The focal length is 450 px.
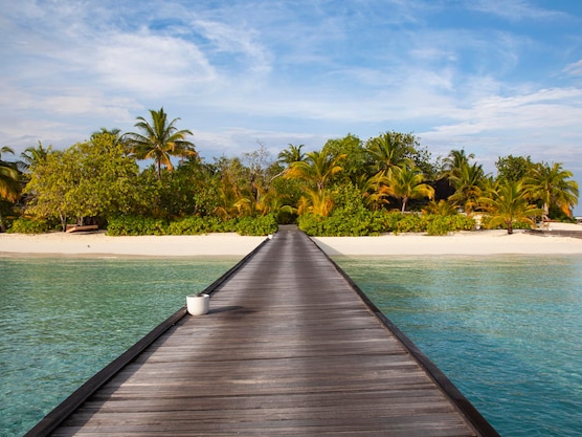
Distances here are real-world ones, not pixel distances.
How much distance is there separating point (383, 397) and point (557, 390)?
3.14 meters

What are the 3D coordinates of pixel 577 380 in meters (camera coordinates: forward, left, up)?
(5.45, -3.43, -1.94)

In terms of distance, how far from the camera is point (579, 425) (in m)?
4.37

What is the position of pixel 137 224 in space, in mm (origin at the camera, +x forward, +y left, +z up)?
(25165, 8515, -350)

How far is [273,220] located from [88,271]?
1265 centimetres

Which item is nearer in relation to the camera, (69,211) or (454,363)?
(454,363)

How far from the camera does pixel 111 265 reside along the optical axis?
15.7m

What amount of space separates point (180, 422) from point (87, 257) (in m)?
17.1

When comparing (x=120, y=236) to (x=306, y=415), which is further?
(x=120, y=236)

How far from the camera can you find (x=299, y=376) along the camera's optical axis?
3.69 m

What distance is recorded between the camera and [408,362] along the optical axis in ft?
12.9

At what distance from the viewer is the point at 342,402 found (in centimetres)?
318

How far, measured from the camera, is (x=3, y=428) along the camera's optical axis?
432 centimetres

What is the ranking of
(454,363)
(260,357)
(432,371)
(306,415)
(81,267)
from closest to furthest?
(306,415) < (432,371) < (260,357) < (454,363) < (81,267)

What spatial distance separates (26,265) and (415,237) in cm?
1793

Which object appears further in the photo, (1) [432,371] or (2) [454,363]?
(2) [454,363]

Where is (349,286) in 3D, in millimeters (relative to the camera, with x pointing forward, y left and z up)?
(7981, -1022, -1196)

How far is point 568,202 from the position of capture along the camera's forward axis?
3541cm

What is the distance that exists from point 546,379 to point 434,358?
1313mm

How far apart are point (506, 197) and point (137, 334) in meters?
22.5

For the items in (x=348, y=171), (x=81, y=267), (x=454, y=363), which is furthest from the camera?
(x=348, y=171)

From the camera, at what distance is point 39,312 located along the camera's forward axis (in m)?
8.84

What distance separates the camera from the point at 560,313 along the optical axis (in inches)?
342
